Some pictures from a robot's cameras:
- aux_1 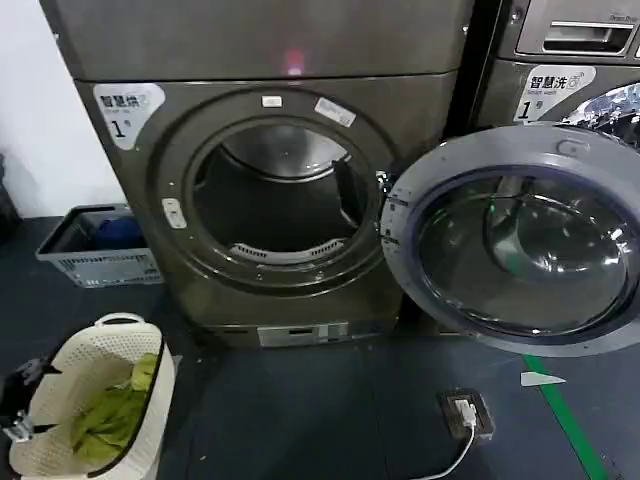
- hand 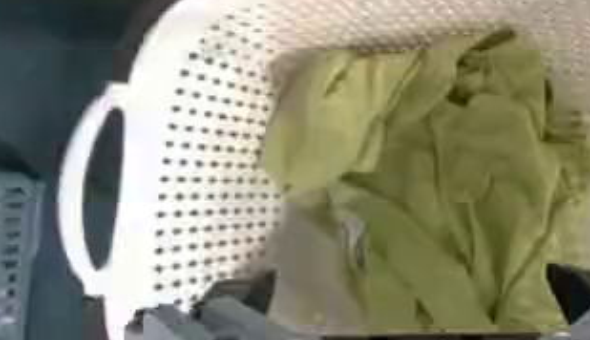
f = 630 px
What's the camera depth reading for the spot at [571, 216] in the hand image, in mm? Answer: Approx. 338 mm
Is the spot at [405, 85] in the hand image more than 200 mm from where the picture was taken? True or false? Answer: True
